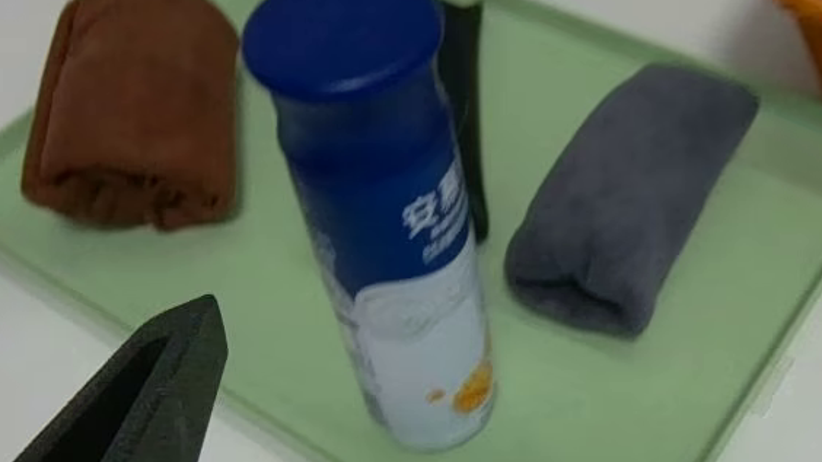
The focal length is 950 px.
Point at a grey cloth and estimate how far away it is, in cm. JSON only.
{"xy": [625, 190], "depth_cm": 36.2}
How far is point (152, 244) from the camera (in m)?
0.43
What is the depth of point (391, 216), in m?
0.25
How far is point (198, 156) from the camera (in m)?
0.41
